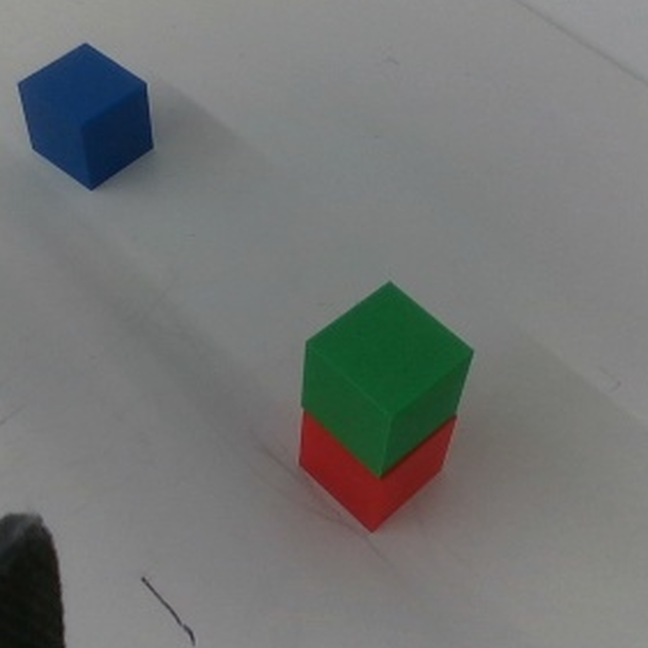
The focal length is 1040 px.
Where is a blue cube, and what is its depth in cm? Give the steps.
Pixel: (86, 113)
Opposite edges: (53, 62), (123, 167)
Apparent span = sqrt((123 - 53)^2 + (167 - 62)^2) = 126 px
Real span ≈ 6.9 cm
Distance from the camera = focal length * real span / apparent span = 1040 * 6.9 / 126 = 57.0 cm
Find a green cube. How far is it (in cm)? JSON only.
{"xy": [387, 371], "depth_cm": 41.3}
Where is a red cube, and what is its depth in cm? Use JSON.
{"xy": [378, 476], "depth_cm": 44.6}
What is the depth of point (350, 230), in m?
0.591
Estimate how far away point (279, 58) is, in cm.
66.8
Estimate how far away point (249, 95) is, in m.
0.648
